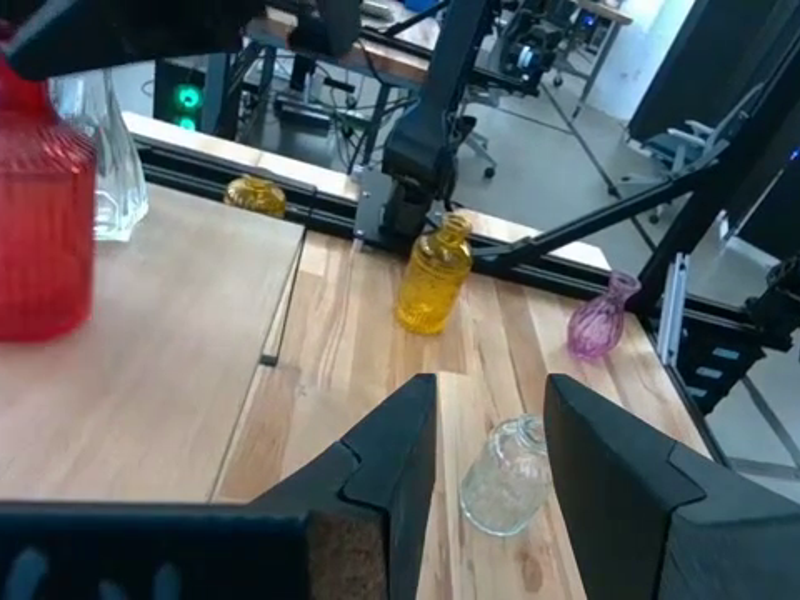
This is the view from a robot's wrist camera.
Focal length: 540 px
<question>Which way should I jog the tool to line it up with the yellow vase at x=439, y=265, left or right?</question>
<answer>Left.</answer>
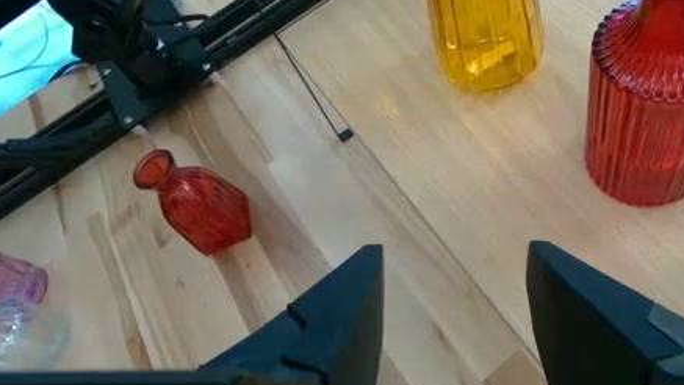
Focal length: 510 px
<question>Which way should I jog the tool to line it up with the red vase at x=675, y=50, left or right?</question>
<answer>Right.</answer>
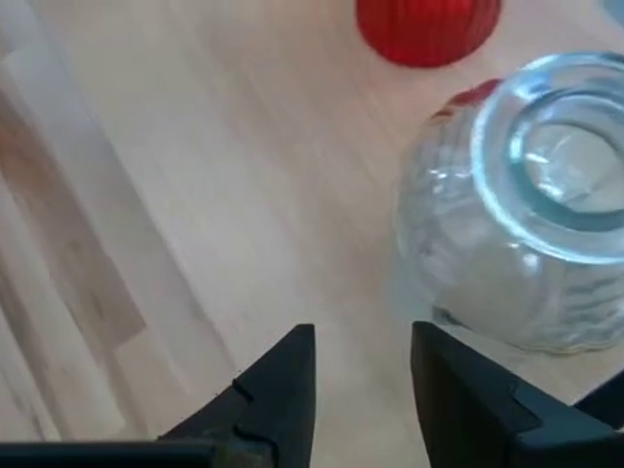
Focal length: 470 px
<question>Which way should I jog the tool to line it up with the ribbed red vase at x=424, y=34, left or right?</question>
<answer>Right.</answer>
